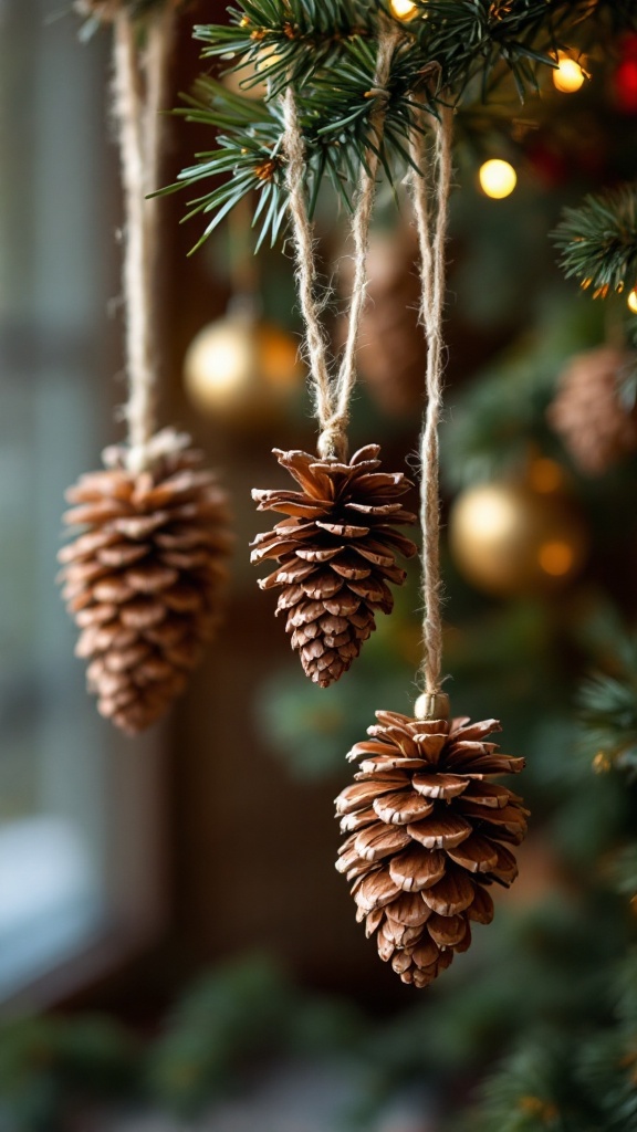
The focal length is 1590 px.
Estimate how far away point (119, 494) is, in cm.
48.9
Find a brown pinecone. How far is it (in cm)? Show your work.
Position in the image: (145, 579)
Edge pixels: (129, 732), (159, 458)
Apparent size = sqrt((159 - 129)^2 + (732 - 458)^2) = 276 px
Actual size ≈ 8.4 cm
Distance from the camera = focal length * actual size / apparent size = 1590 * 8.4 / 276 = 48.4 cm
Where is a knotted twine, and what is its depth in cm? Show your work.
Position in the image: (434, 380)
Edge pixels: (428, 715), (442, 108)
Apparent size = sqrt((442 - 428)^2 + (715 - 108)^2) = 607 px
Actual size ≈ 15.9 cm
Distance from the camera = focal length * actual size / apparent size = 1590 * 15.9 / 607 = 41.6 cm
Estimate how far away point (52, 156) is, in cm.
88.4
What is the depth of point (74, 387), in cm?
90.2
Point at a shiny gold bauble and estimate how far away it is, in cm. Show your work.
Position in the image: (518, 533)
Edge pixels: (451, 549), (582, 520)
Apparent size = sqrt((582 - 451)^2 + (549 - 520)^2) = 134 px
Actual size ≈ 5.6 cm
Distance from the camera = focal length * actual size / apparent size = 1590 * 5.6 / 134 = 66.4 cm
